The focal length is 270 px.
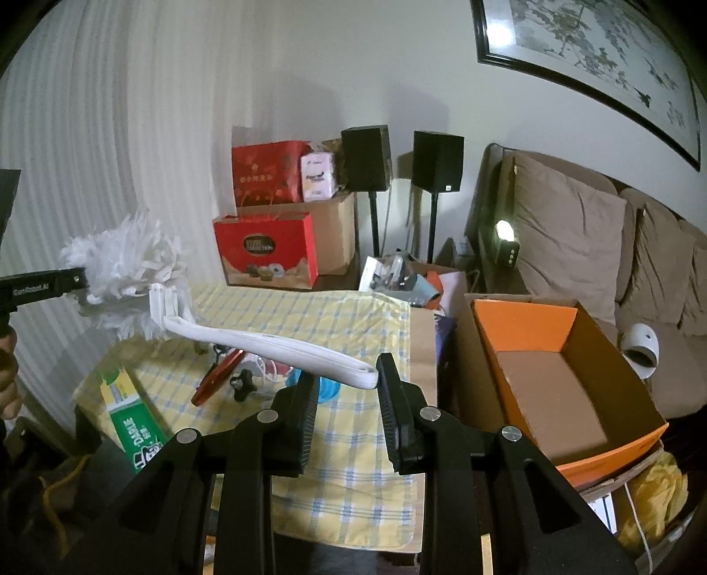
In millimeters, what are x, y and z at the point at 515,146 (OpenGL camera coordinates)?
(707, 617, -858)

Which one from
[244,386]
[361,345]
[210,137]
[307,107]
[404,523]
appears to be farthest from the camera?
[307,107]

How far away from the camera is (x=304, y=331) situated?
0.43m

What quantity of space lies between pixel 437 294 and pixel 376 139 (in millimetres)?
518

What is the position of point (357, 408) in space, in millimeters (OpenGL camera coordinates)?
(13, -138, -308)

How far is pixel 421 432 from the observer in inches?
2.91

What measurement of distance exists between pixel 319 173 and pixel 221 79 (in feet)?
1.60

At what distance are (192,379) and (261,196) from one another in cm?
65.1

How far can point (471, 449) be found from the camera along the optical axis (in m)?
0.07

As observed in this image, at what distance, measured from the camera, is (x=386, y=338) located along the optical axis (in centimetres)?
40.7

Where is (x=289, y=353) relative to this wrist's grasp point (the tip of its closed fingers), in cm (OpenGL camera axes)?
(-2.5, 1.1, 1.9)

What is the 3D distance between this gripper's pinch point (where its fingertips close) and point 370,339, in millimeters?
282

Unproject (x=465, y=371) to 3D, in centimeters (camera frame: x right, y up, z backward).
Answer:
(16.7, -10.9, -34.5)

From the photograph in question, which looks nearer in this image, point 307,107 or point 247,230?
point 247,230

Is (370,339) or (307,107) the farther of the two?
(307,107)

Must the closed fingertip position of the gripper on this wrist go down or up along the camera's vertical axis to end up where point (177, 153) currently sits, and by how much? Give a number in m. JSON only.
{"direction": "up", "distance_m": 0.396}

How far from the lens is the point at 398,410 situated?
0.08m

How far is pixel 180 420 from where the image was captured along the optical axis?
279mm

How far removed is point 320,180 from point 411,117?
20.28 inches

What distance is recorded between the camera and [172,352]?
0.39m

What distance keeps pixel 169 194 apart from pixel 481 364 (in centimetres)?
73.6

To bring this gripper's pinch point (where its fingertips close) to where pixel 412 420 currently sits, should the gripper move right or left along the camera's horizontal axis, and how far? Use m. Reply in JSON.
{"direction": "right", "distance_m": 0.020}

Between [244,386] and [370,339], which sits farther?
[370,339]

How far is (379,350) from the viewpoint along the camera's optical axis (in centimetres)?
38.7

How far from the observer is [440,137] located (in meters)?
0.77

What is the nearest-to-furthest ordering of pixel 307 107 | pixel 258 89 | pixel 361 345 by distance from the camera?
pixel 361 345, pixel 258 89, pixel 307 107

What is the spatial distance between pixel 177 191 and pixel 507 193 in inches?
41.57
